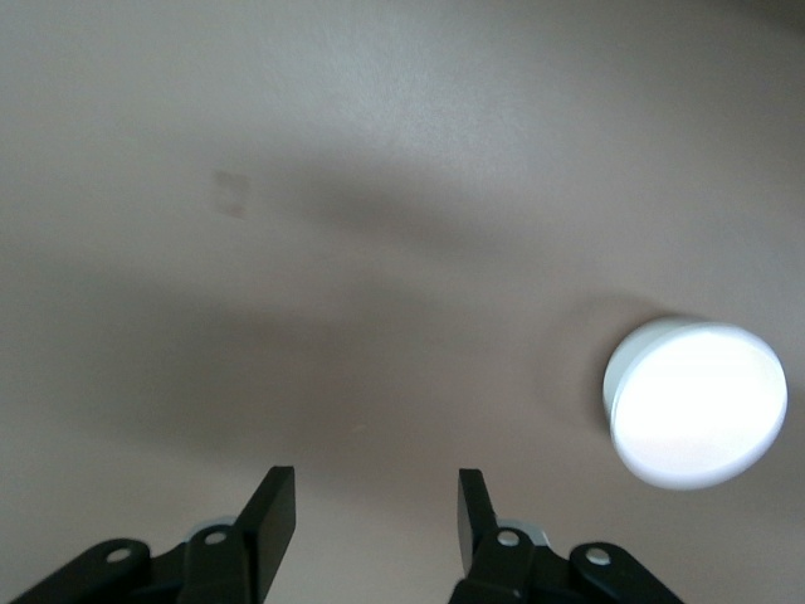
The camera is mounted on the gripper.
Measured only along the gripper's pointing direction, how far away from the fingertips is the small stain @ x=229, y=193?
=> 17.9 cm forward.
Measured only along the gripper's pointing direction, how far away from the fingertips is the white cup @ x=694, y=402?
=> 18.1 cm forward.
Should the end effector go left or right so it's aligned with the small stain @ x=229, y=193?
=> Going by the photo, left.
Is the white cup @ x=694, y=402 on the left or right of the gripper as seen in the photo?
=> That's right.
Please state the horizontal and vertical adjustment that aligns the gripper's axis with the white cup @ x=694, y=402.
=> You'd move 21.6 cm right and 2.1 cm down.
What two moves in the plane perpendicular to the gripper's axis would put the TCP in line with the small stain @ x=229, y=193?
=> Shift 11.1 cm left and 12.5 cm up.
